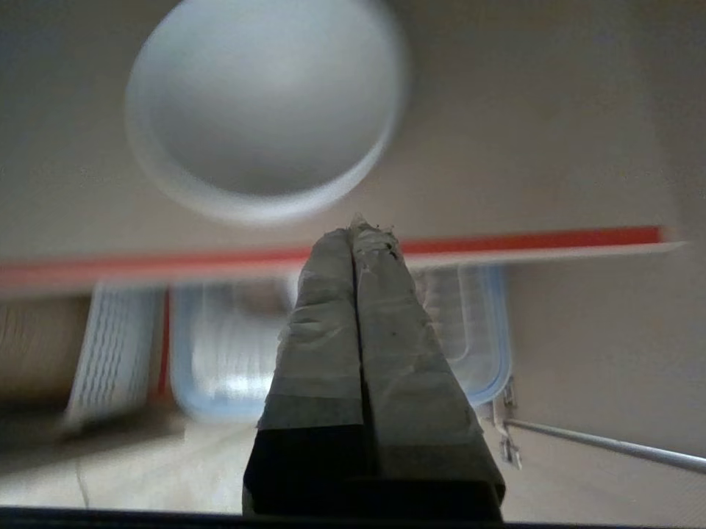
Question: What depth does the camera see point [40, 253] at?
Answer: It's about 0.258 meters away.

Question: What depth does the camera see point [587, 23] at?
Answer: It's about 0.285 meters away.

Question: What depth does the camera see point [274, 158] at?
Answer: It's about 0.246 meters away.

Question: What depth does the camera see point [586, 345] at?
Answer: It's about 0.332 meters away.

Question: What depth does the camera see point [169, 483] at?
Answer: It's about 0.677 meters away.

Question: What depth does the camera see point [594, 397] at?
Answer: It's about 0.327 meters away.

